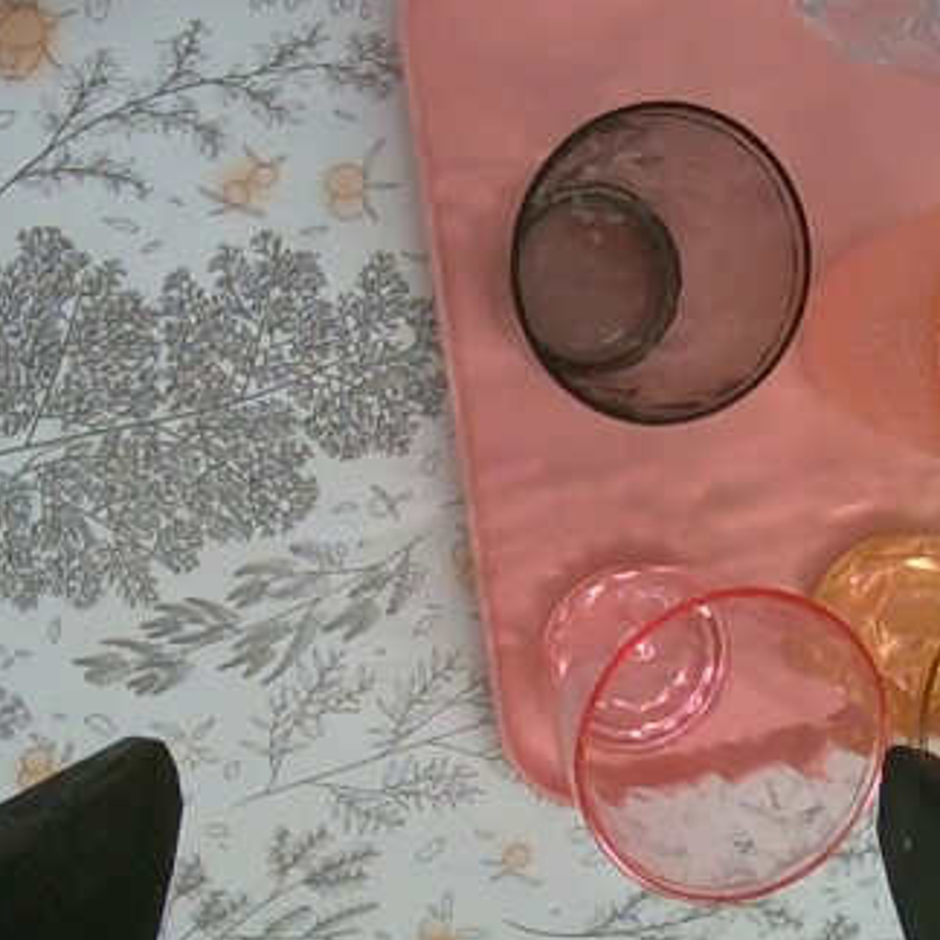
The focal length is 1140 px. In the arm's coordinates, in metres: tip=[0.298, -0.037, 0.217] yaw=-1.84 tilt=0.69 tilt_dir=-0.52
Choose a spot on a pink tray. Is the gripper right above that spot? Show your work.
Pink tray: pixel (541, 27)
Spot straight below the gripper: (394, 551)
Error right in the image ≈ 0.045 m
Error up in the image ≈ 0.149 m
Image right, in the arm's axes = (cos(yaw), sin(yaw)) = (cos(-1.84), sin(-1.84)) = (-0.266, -0.964)
Image up, in the arm's axes = (-sin(yaw), cos(yaw)) = (0.964, -0.266)
Move = error right × image right + error up × image up = 0.045 × (-0.266, -0.964) + 0.149 × (0.964, -0.266) = (0.132, -0.083) m
Goal = tip + move = (0.298, -0.037) + (0.132, -0.083) = (0.430, -0.120) m
Length of the move = √(0.132² + (-0.083)²) = 0.156 m
Lined up (within 0.02 m)? 0.156 ≥ 0.02, so no
